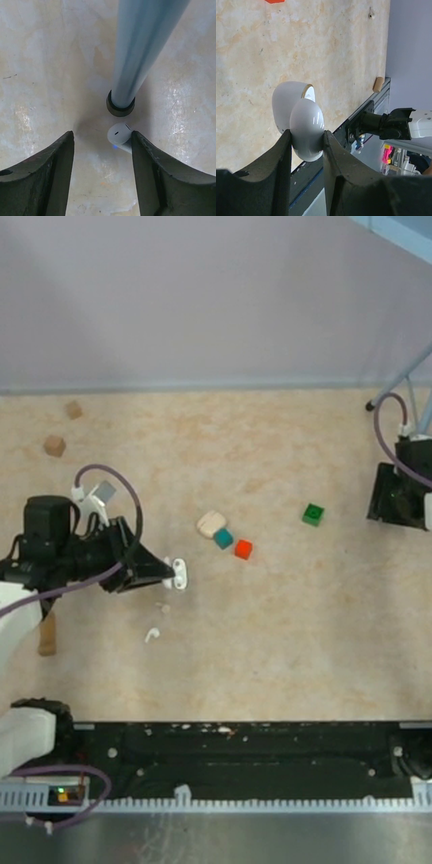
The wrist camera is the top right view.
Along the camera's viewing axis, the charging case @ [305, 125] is 127 millimeters out.
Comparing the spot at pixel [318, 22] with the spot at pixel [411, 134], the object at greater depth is the spot at pixel [411, 134].
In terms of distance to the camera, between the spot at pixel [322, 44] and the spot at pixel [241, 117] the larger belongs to the spot at pixel [322, 44].
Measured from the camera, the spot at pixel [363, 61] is 587 millimeters away.
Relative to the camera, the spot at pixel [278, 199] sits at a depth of 70 millimeters.
